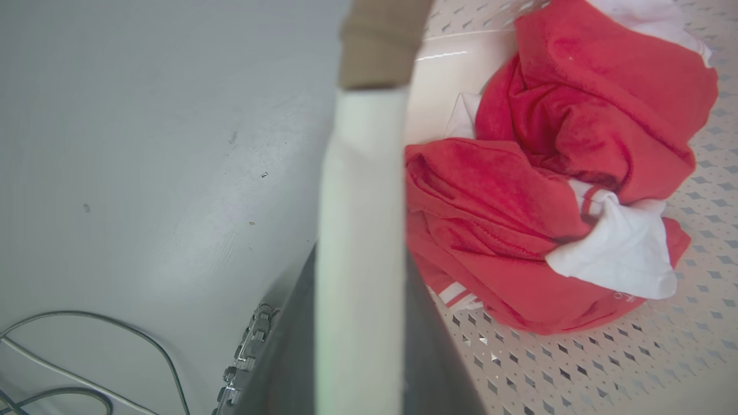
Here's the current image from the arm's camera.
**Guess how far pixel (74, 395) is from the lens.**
about 41.6 centimetres

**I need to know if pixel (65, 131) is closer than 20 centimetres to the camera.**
nope

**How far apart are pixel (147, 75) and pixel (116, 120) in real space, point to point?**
about 8.2 centimetres

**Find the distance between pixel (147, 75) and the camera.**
about 40.1 centimetres

